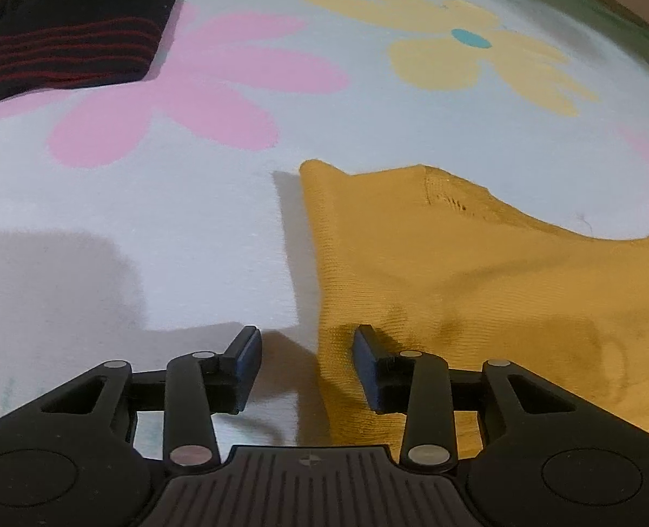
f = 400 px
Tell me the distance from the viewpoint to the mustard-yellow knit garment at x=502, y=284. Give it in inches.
Approx. 7.1 inches
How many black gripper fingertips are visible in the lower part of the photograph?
There are two black gripper fingertips visible.
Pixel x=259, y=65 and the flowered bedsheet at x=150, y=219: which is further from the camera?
Pixel x=259, y=65
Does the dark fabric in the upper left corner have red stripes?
Yes, the dark fabric in the upper left corner has red stripes.
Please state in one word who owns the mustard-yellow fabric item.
Indeterminable
